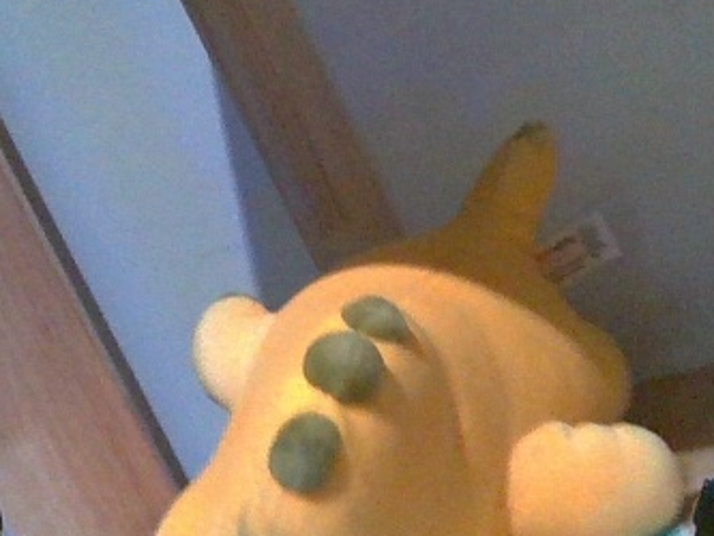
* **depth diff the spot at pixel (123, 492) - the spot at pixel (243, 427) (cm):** 6.4
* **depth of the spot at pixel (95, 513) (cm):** 29.0
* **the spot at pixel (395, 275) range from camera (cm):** 31.5
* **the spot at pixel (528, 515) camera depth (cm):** 28.7
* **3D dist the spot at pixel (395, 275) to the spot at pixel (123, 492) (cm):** 12.7
